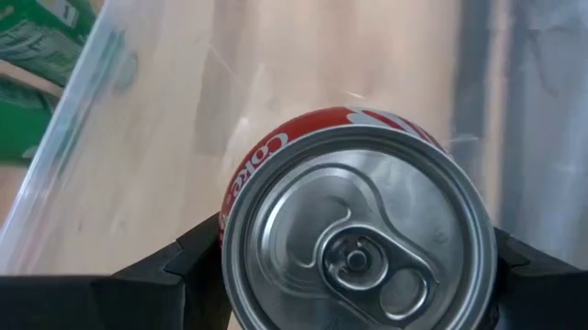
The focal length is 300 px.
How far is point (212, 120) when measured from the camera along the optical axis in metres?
0.259

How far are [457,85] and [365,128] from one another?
24.5 centimetres

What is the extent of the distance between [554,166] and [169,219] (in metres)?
0.340

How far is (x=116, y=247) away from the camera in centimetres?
24.4

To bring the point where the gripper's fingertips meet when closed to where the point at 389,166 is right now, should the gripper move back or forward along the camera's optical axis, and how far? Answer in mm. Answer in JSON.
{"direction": "back", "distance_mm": 43}

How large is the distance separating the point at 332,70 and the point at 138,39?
177 millimetres

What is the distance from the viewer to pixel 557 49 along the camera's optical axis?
0.897ft

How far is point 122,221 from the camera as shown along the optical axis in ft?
0.810

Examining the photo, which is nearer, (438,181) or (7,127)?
(438,181)

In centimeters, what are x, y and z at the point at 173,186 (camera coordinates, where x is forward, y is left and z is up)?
(25.2, 10.6, -1.8)

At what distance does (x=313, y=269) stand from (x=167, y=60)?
0.857 ft

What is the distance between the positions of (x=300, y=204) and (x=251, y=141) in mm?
197

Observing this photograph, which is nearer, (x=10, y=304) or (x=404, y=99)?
(x=10, y=304)

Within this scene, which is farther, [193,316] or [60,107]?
[60,107]

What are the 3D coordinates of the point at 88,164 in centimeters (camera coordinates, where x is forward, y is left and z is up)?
(25.1, 17.9, 0.1)

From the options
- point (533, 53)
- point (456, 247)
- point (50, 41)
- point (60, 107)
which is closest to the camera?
point (456, 247)

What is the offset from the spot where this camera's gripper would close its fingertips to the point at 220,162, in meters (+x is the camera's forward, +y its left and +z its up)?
(0.146, 0.076, 0.021)

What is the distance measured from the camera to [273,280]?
63mm

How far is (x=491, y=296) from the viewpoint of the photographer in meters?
0.064

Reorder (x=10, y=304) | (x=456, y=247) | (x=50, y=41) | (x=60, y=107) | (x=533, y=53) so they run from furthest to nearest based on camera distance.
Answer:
1. (x=533, y=53)
2. (x=60, y=107)
3. (x=50, y=41)
4. (x=456, y=247)
5. (x=10, y=304)

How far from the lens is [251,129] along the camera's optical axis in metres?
0.259

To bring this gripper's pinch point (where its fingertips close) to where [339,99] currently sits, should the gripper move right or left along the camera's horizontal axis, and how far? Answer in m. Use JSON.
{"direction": "right", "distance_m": 0.027}

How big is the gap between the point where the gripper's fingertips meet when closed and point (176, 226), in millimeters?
181

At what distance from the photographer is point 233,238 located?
6.5 cm

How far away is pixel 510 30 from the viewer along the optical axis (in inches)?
10.78

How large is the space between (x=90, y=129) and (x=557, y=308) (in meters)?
0.308

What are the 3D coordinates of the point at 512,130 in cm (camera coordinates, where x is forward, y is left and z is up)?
(26.4, -19.2, 3.1)
